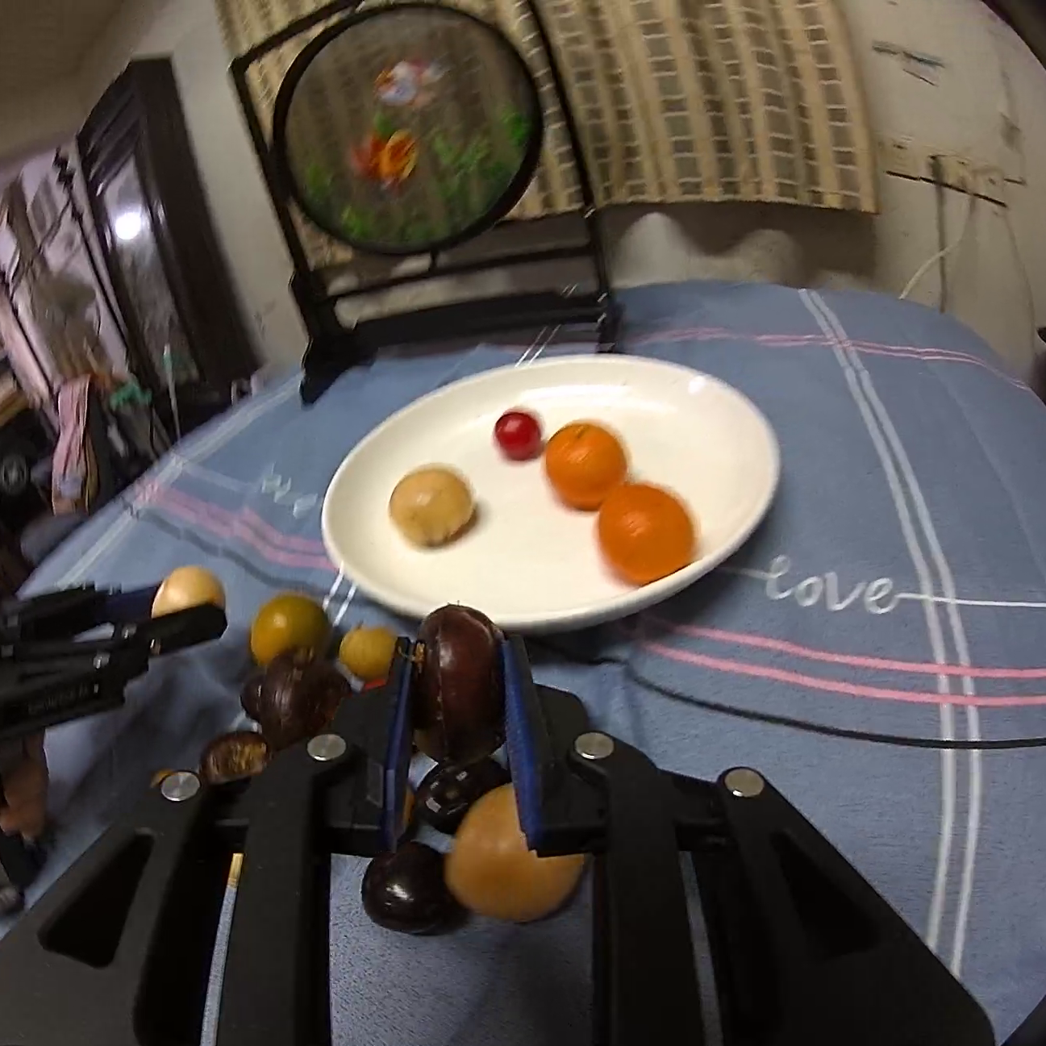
<question>How far should the jaws open to grab the tan fruit near (431, 509)?</question>
<answer>Around 45 mm</answer>
<question>Camera-to-dark brown fruit near (459, 682) range?</question>
<answer>Around 110 mm</answer>
<question>As seen in the photo, which lies farther from the camera: the red cherry-like fruit near (518, 432) or the tan fruit near (431, 509)?</question>
<answer>The red cherry-like fruit</answer>
